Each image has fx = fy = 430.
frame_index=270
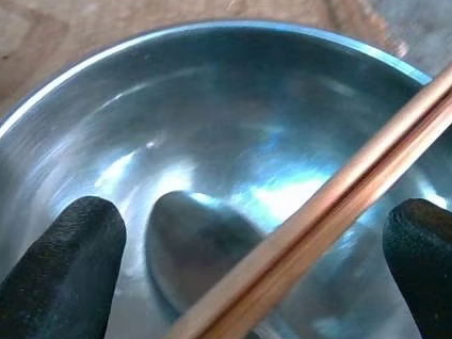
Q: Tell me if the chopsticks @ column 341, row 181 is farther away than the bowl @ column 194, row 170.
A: no
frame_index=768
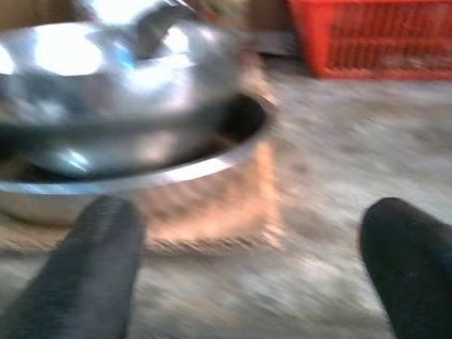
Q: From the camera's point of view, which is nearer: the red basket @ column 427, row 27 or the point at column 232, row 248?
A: point at column 232, row 248
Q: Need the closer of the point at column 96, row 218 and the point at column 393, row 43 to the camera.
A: point at column 96, row 218
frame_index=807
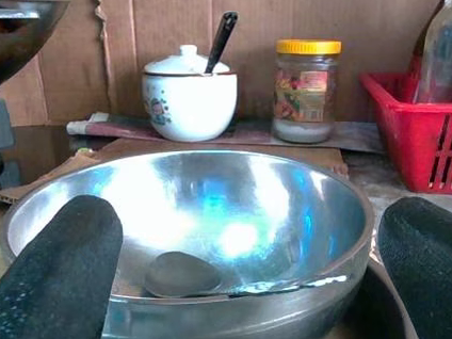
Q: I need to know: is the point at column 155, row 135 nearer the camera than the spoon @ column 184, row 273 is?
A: no
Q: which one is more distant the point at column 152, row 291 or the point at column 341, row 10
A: point at column 341, row 10
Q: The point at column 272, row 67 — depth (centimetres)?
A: 58.1
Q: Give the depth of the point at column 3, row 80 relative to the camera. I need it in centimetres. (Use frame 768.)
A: 17.6
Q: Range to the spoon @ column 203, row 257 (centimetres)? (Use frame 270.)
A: 13.5
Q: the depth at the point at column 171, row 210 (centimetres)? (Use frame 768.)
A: 18.6
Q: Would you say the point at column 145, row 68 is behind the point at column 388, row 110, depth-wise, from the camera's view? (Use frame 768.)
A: no
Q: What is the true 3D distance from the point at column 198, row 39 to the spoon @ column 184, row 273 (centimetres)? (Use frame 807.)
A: 44.0
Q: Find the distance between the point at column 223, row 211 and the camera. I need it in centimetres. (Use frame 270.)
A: 15.0
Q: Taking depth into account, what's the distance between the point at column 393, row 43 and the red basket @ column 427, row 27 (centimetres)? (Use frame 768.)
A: 3.2
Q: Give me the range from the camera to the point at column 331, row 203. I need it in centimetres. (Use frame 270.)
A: 10.9
